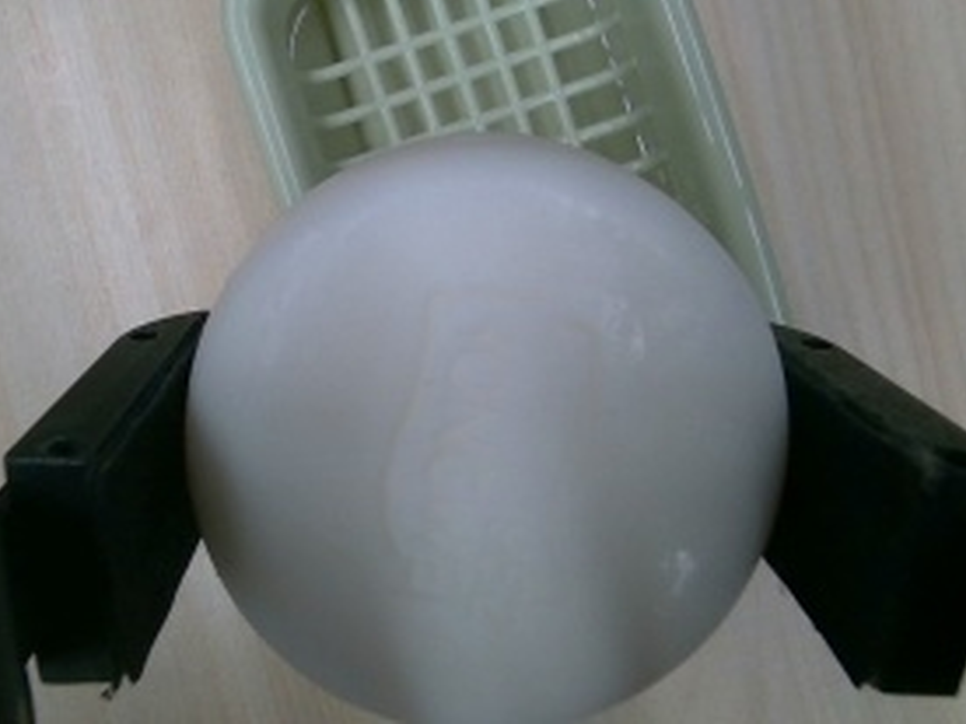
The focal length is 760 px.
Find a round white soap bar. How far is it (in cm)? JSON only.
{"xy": [488, 414], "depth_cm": 7.0}
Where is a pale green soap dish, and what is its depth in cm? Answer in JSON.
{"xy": [449, 8], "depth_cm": 16.3}
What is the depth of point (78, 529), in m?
0.07
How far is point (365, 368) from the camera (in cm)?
7.1
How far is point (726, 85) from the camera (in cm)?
17.3
